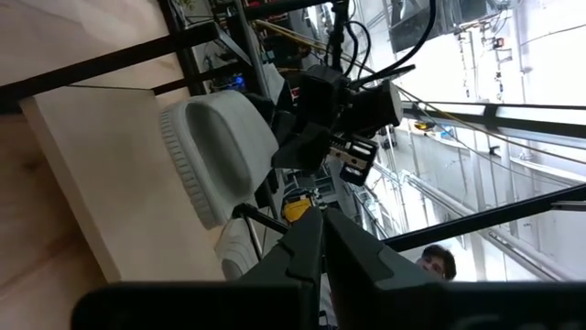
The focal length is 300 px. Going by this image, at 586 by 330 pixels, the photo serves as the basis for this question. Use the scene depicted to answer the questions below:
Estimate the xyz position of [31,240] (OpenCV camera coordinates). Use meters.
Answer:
(-0.192, 0.053, 0.213)

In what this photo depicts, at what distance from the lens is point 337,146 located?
1.159 feet

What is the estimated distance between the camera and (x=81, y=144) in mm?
243

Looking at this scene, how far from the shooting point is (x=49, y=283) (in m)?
0.22

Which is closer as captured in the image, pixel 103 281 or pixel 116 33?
pixel 103 281

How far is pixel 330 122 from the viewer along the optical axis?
36.2 centimetres

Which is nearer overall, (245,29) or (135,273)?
(135,273)

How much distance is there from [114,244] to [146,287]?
26.6 centimetres

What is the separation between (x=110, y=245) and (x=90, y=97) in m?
0.14

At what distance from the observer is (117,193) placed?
0.27 m

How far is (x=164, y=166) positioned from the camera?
371mm

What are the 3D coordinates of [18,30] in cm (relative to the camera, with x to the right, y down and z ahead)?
(-24.9, -12.3, 26.4)

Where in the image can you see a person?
[439, 262]

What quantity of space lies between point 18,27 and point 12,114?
0.10 metres

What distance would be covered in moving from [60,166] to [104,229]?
0.06 m

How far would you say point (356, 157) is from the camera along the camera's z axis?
35.4 centimetres

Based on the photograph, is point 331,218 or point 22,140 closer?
point 331,218

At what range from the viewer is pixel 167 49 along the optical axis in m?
0.20
